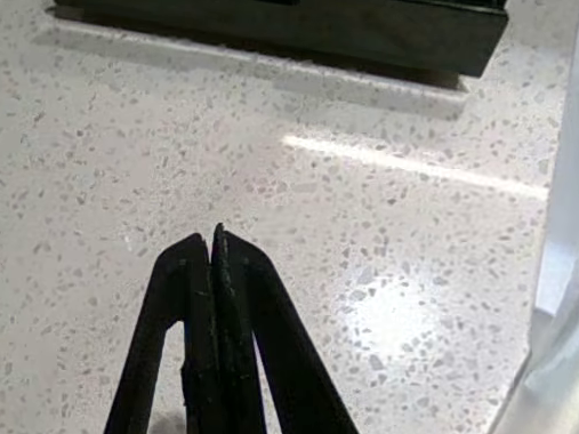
Depth of the surface at x=429, y=40 from the viewer?
1) 75.9 cm 2) 35.2 cm
Answer: 2
Depth of the surface at x=296, y=224 from the viewer?
1) 8.9 cm 2) 17.5 cm 3) 34.6 cm
Answer: 3
The surface at x=77, y=364 to the surface at x=296, y=224, how far?
1) 8.2 cm 2) 11.7 cm
Answer: 2
